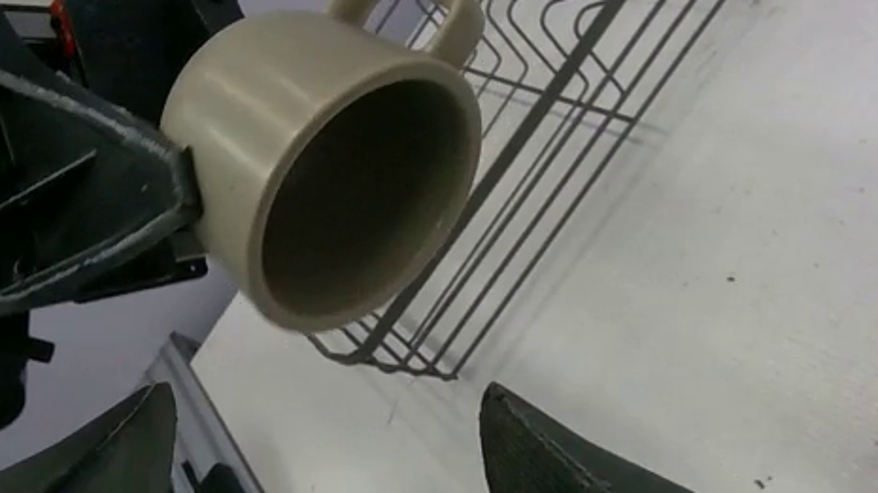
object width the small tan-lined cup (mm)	64
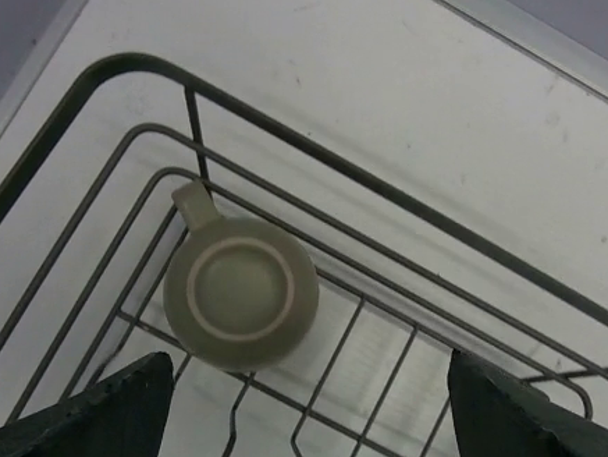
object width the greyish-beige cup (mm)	58
